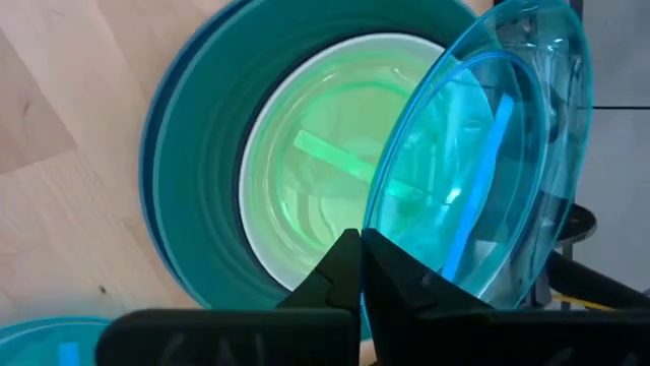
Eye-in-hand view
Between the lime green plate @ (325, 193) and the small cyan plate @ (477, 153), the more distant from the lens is the lime green plate.
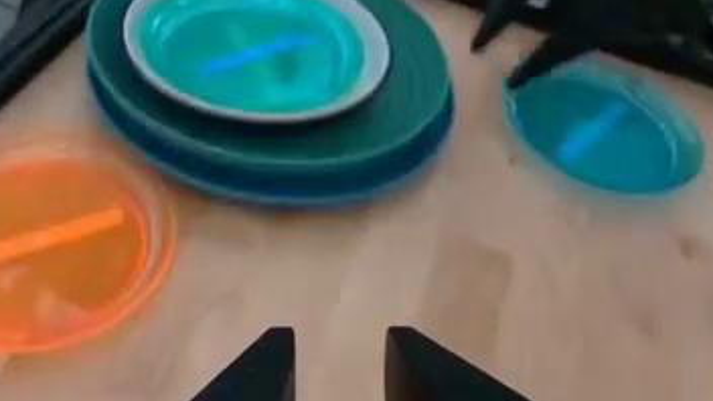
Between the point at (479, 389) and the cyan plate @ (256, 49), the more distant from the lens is the cyan plate @ (256, 49).
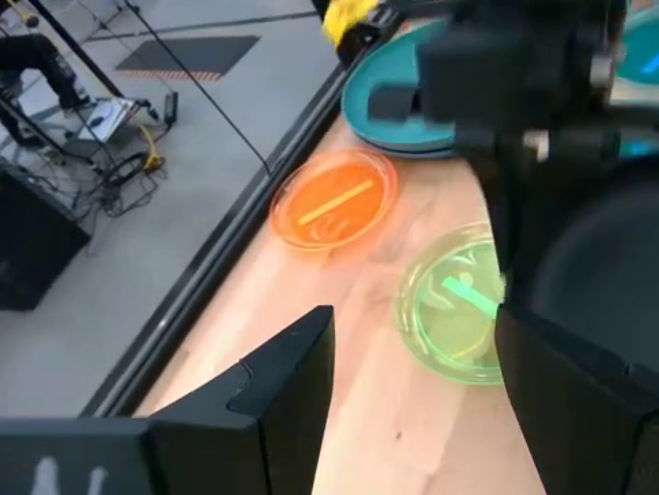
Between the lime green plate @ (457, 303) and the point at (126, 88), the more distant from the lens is the point at (126, 88).
